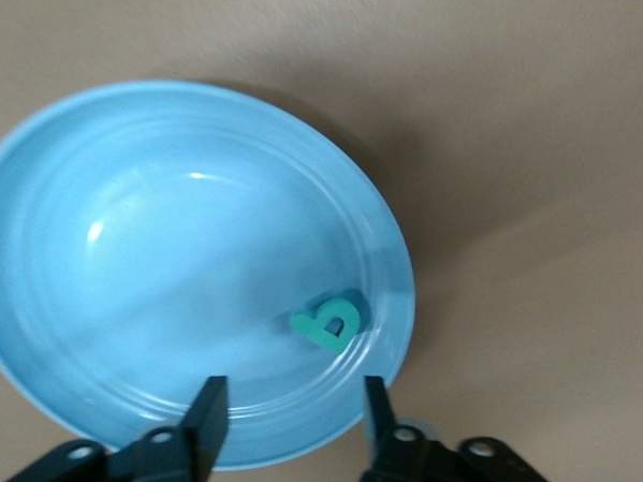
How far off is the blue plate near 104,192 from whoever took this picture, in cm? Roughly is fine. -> 18 centimetres
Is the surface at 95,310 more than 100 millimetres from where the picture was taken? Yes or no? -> yes
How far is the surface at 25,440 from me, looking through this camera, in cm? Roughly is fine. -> 24 centimetres
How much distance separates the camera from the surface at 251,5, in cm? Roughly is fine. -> 16 centimetres
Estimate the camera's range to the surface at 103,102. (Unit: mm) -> 151 millimetres
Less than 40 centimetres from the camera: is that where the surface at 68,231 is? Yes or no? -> yes
